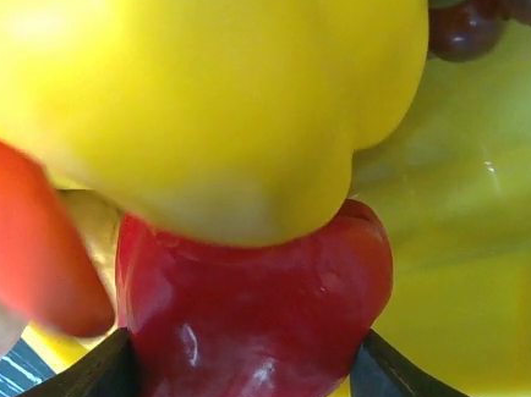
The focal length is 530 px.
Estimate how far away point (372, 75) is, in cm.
9.2
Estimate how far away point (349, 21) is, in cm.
8.1
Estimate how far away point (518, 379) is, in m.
0.135
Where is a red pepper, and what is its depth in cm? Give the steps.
Position in the image: (250, 320)
Opposite edges: (133, 345), (369, 328)
Apparent span = sqrt((369 - 133)**2 + (345 - 328)**2) = 237 px
Real span ~ 5.6 cm
Depth = focal length * real span / apparent span = 530 * 5.6 / 237 = 12.5 cm
